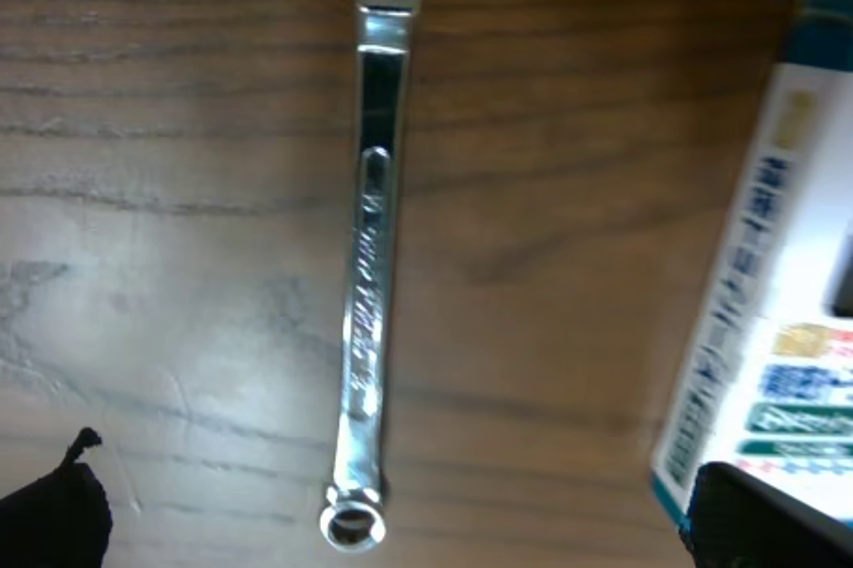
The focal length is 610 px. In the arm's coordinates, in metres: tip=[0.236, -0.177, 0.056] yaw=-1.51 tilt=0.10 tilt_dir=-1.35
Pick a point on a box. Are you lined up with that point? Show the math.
Box: at (837, 394)
Spot straight below the gripper: (366, 324)
Offset right in the picture: about 0.114 m
Offset up in the picture: about -0.012 m
Picture right, in the arm's axes = (cos(yaw), sin(yaw)) = (cos(-1.51), sin(-1.51)) = (0.061, -0.998)
Picture up, in the arm's axes = (-sin(yaw), cos(yaw)) = (0.998, 0.061)
Move = offset right * picture right + offset up * picture up = 0.114 * (0.061, -0.998) + (-0.012) * (0.998, 0.061) = (-0.005, -0.115) m
Goal = tip + move = (0.236, -0.177) + (-0.005, -0.115) = (0.231, -0.292) m
Distance to move = sqrt((-0.005)^2 + (-0.115)^2) = 0.115 m
Lined up (within 0.02 m)? 0.115 >= 0.02, so no
